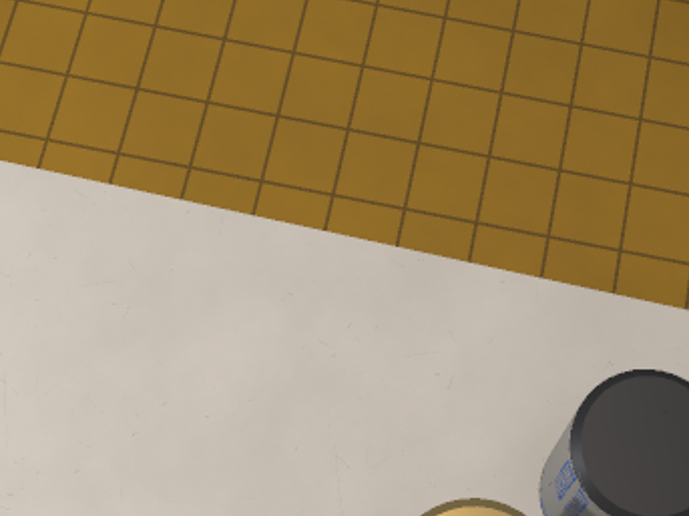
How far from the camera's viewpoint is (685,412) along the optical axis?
1.948ft

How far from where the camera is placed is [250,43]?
2.579ft

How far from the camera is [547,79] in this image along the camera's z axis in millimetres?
777

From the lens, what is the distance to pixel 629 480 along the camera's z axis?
585mm

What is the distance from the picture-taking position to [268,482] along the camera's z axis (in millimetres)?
710

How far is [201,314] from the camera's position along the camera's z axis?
73.8 cm
